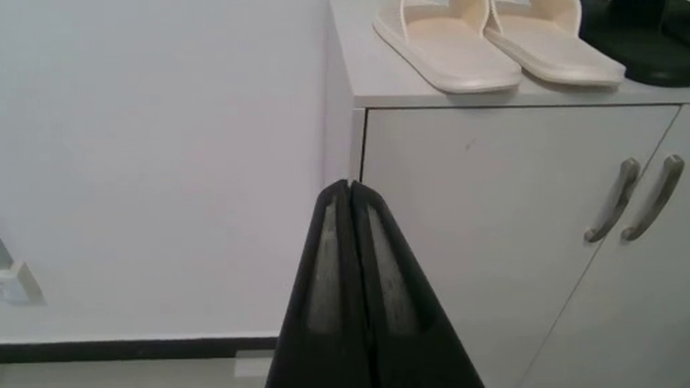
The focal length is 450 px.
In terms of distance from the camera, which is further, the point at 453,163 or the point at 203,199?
the point at 203,199

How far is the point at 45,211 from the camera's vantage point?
23.30 inches

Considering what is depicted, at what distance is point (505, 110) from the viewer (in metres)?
0.298

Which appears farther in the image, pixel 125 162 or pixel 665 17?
pixel 125 162

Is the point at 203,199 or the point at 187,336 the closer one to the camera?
the point at 203,199

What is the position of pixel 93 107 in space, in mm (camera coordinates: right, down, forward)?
(-302, -104, 515)

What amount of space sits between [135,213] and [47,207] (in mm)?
119

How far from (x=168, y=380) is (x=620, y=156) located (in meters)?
0.782

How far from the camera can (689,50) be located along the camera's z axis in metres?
0.339

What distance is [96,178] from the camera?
57.1 cm

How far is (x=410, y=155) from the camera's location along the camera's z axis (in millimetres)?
307

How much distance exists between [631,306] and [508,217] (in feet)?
0.695

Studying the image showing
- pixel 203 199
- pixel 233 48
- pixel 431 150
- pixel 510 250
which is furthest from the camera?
pixel 203 199

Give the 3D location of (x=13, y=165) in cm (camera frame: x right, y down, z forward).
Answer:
(-43.2, -3.8, 54.4)

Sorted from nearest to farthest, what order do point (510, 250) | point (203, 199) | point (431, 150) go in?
point (431, 150)
point (510, 250)
point (203, 199)

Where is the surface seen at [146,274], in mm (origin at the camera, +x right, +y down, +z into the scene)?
(-321, 130, 684)

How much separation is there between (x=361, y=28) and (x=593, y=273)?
305 millimetres

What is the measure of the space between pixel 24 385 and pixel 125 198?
47.2cm

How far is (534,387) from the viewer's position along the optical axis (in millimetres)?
553

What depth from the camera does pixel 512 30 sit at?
1.132 feet

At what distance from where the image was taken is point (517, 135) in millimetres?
312

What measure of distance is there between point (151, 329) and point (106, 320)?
7.9 centimetres

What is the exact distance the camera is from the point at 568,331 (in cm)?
47.8
